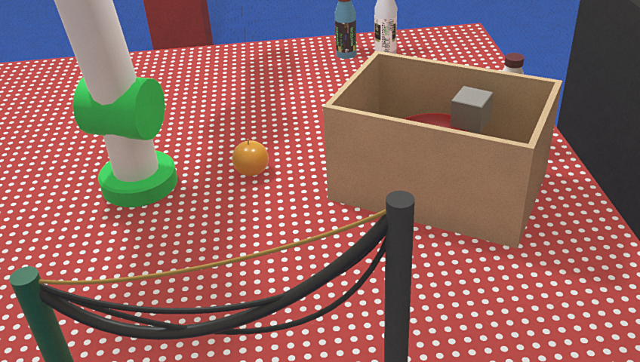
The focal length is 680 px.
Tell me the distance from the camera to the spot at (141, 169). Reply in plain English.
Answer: I'd estimate 42.4 inches.
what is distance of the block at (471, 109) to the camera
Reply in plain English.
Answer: Approximately 39.4 inches.
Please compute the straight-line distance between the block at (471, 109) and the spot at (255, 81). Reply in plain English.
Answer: My estimate is 22.2 inches.
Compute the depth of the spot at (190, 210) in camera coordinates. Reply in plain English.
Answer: About 42.2 inches from the camera.
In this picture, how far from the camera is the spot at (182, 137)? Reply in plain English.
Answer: Approximately 49.3 inches.
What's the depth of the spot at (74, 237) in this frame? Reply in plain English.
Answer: I'd say 40.6 inches.
